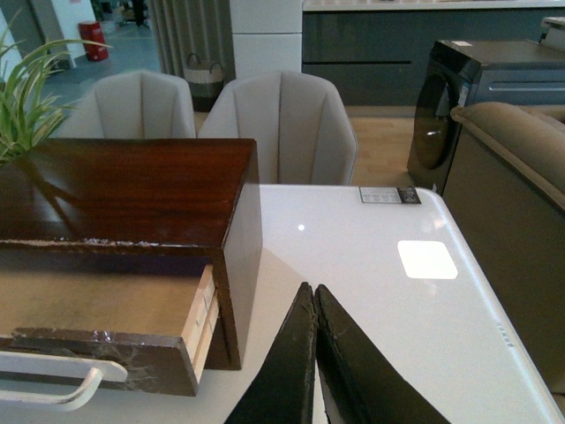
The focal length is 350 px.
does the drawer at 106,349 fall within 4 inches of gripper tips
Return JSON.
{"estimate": false}
